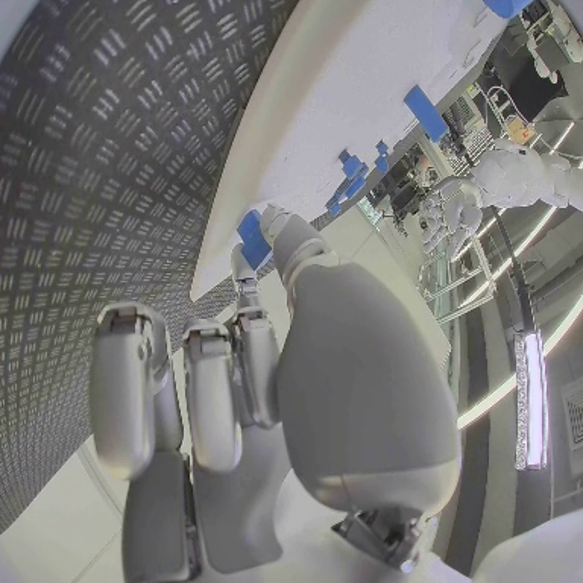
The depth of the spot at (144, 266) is 3.5 inches.
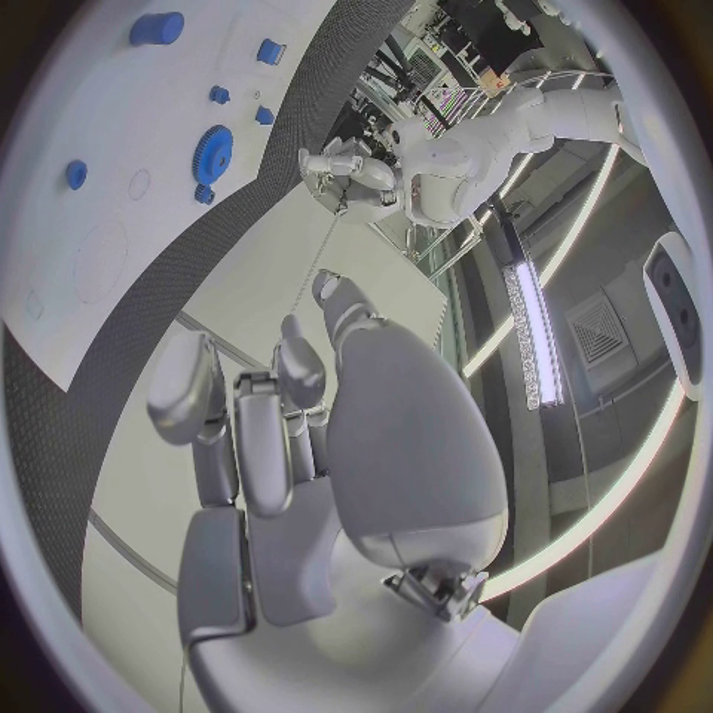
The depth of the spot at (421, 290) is 52.7 inches.
